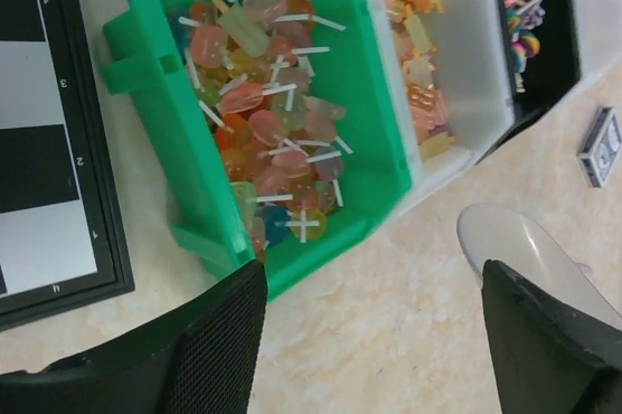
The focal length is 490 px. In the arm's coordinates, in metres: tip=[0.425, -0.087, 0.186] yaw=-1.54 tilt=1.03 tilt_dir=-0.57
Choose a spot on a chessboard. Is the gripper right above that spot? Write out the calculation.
Chessboard: pixel (9, 246)
Spot straight below the gripper: (224, 237)
Gap right in the image ≈ -0.076 m
Gap up in the image ≈ -0.003 m
Image right, in the arm's axes = (cos(yaw), sin(yaw)) = (cos(-1.54), sin(-1.54)) = (0.031, -1.000)
Image up, in the arm's axes = (-sin(yaw), cos(yaw)) = (1.000, 0.031)
Move = gap right * image right + gap up * image up = -0.076 * (0.031, -1.000) + (-0.003) * (1.000, 0.031) = (-0.005, 0.076) m
New position = tip + move = (0.425, -0.087) + (-0.005, 0.076) = (0.420, -0.011) m
Distance to move = sqrt((-0.005)^2 + 0.076^2) = 0.076 m
Lined up (within 0.02 m)? 0.076 >= 0.02, so no
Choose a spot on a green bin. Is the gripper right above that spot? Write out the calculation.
Green bin: pixel (144, 73)
Spot straight below the gripper: (224, 237)
Gap right in the image ≈ -0.032 m
Gap up in the image ≈ 0.071 m
Image right, in the arm's axes = (cos(yaw), sin(yaw)) = (cos(-1.54), sin(-1.54)) = (0.031, -1.000)
Image up, in the arm's axes = (-sin(yaw), cos(yaw)) = (1.000, 0.031)
Move = gap right * image right + gap up * image up = -0.032 * (0.031, -1.000) + 0.071 * (1.000, 0.031) = (0.070, 0.034) m
New position = tip + move = (0.425, -0.087) + (0.070, 0.034) = (0.495, -0.053) m
Distance to move = sqrt(0.070^2 + 0.034^2) = 0.078 m
Lined up (within 0.02 m)? 0.078 >= 0.02, so no
